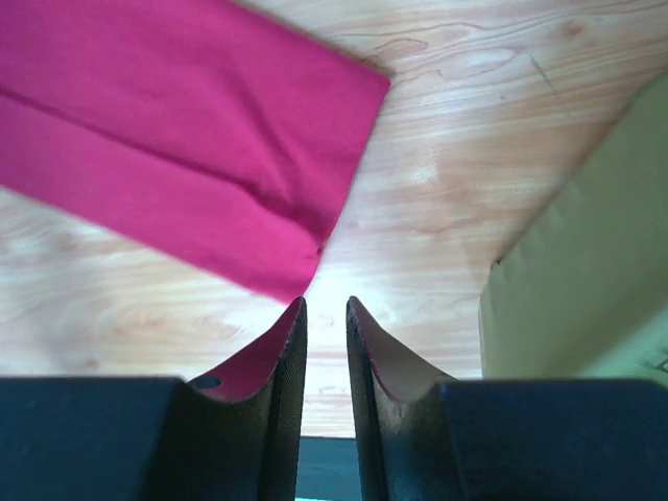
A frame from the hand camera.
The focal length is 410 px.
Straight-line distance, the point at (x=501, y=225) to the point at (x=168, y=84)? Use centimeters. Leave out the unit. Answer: 26.0
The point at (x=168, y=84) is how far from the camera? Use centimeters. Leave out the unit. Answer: 28.6
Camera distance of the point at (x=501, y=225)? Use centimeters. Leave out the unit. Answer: 29.2
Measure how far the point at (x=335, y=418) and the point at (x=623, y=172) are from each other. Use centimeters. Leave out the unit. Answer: 35.4
